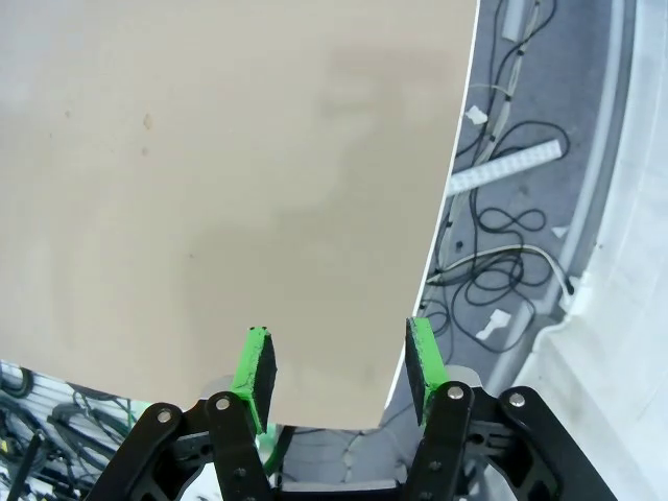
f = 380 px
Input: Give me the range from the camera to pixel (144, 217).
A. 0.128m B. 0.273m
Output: B
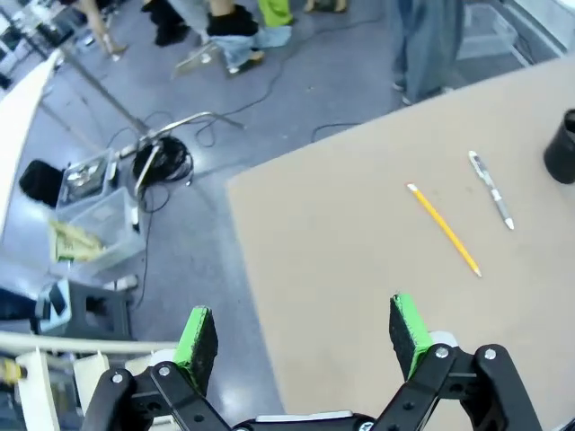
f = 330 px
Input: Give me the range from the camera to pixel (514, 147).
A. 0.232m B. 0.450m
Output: B
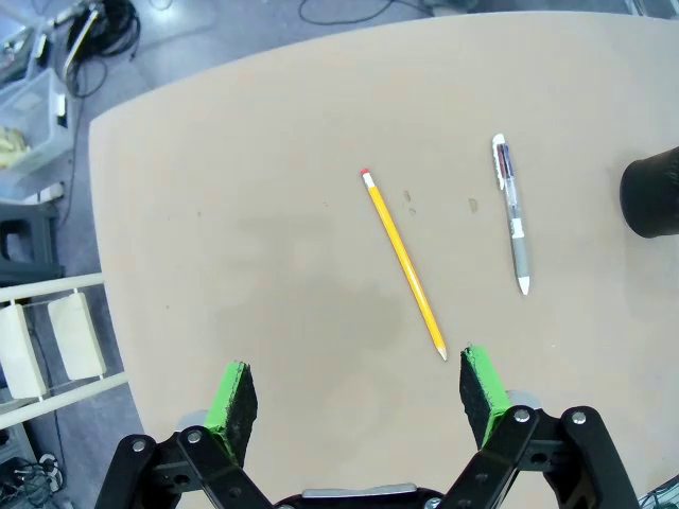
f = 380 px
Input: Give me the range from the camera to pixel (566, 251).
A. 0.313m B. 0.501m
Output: A
